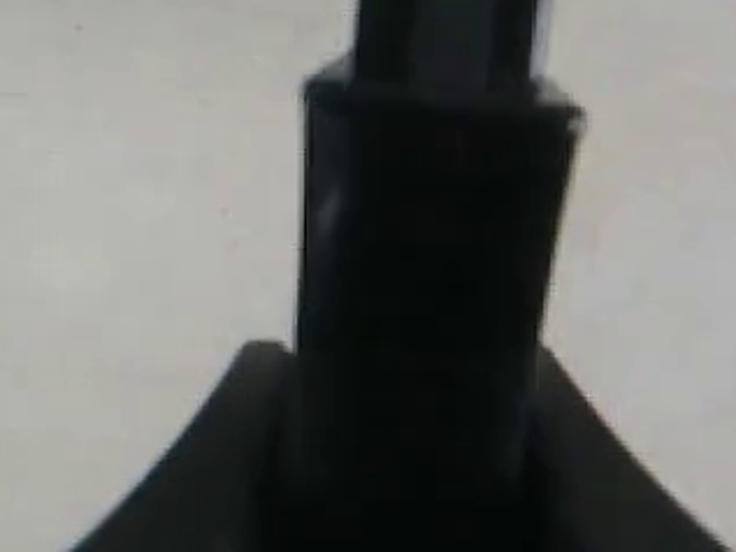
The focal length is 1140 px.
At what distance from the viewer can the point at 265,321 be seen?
0.192m

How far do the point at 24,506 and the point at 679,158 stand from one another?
0.129m

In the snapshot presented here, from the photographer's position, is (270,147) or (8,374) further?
(8,374)

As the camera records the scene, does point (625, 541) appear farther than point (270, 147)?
No

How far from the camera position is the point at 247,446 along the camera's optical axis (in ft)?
0.317

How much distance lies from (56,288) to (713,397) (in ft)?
0.355

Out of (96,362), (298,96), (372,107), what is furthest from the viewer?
(96,362)

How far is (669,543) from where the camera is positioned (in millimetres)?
84

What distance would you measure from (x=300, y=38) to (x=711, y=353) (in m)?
0.082

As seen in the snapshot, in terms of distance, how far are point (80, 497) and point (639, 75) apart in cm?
12.1

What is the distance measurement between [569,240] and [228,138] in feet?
0.182

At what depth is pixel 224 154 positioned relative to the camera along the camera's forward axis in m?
0.180

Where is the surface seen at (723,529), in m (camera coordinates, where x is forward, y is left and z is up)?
(0.198, -0.059, -0.041)

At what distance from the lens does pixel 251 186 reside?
18.1 cm

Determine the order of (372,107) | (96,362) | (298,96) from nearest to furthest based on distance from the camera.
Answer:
(372,107) → (298,96) → (96,362)

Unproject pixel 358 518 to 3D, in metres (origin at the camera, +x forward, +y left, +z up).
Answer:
(0.089, 0.001, -0.018)

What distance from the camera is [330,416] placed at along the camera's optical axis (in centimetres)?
9.2

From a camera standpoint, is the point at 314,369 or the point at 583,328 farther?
the point at 583,328

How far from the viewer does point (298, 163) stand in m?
0.179

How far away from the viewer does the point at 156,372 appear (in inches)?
7.80

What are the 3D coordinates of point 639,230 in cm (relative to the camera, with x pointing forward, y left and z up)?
(17.7, -4.2, 0.7)

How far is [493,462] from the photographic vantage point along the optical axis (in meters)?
0.093
